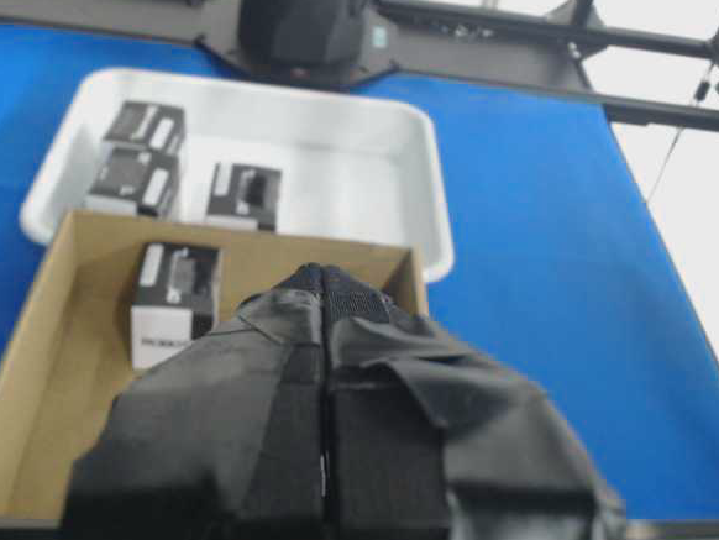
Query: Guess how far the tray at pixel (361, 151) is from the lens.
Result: 63.4 cm.
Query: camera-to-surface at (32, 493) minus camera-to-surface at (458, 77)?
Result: -37.6 cm.
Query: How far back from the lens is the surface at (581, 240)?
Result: 59.6 cm.
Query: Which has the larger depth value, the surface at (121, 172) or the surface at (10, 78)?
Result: The surface at (10, 78).
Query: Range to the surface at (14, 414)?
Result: 36.7 cm.
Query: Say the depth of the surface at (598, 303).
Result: 54.7 cm.
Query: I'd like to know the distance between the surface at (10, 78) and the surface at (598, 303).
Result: 49.2 cm.
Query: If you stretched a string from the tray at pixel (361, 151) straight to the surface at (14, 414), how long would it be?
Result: 35.4 cm.
